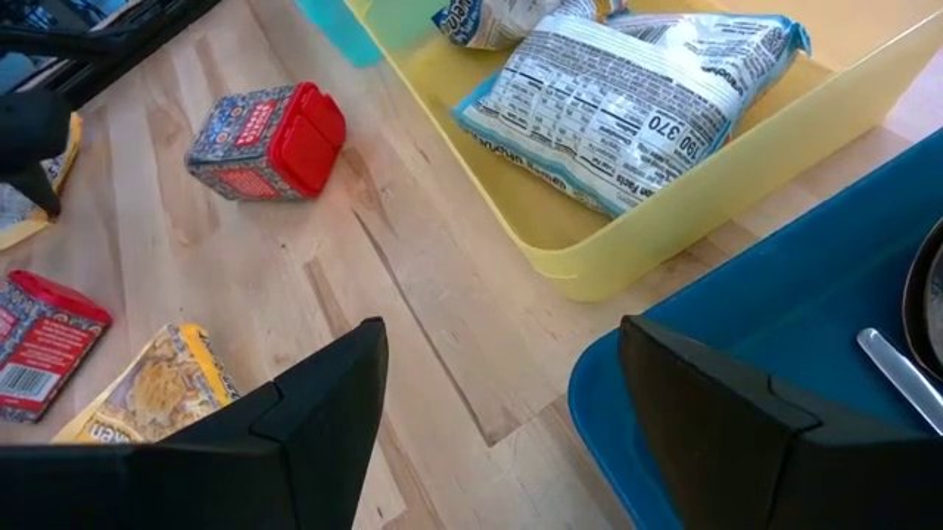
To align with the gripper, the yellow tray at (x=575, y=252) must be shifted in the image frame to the left.
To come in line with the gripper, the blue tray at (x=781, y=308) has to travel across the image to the left.
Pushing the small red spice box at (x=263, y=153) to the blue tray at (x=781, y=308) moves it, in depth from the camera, closer
